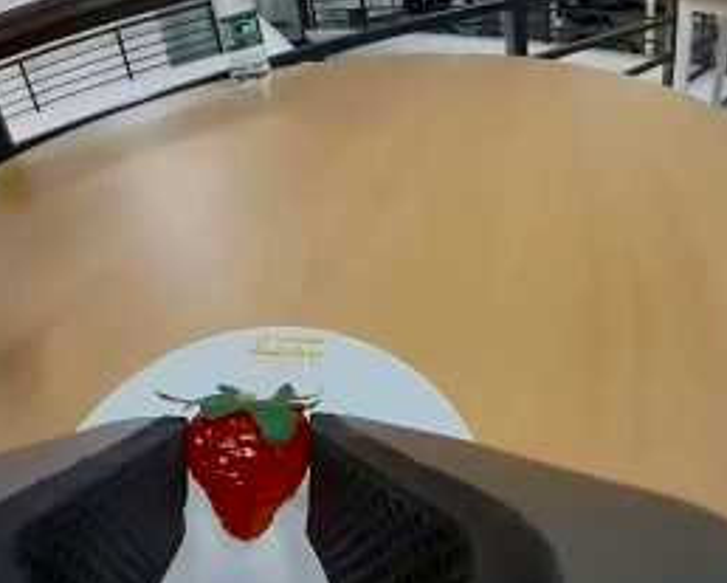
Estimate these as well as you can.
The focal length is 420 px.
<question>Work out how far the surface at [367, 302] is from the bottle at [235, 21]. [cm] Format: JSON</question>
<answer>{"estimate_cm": 54.2}</answer>
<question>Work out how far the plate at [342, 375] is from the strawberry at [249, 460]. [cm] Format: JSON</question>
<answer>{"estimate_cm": 7.4}</answer>
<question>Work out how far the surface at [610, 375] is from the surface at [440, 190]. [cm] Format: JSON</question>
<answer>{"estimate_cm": 17.1}</answer>
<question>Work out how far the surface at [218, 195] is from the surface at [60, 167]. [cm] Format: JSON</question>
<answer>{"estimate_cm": 30.6}</answer>
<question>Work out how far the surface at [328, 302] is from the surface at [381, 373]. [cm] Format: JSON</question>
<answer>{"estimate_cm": 6.3}</answer>
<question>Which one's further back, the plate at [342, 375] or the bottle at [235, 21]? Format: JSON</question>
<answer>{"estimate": "bottle"}</answer>
